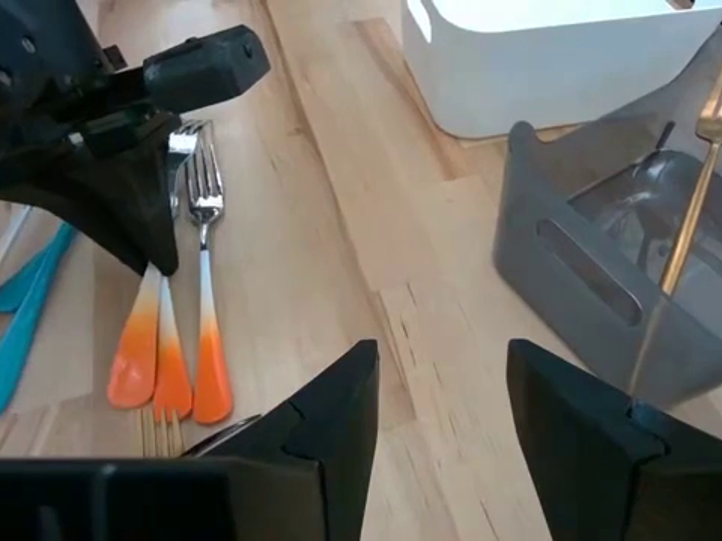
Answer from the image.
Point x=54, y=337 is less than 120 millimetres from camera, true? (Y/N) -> N
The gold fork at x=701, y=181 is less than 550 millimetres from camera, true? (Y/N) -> Y
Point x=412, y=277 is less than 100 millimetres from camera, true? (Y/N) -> N
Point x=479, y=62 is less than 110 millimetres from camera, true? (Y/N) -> N
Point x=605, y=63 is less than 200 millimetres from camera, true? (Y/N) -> N
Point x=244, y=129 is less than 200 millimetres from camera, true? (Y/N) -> N
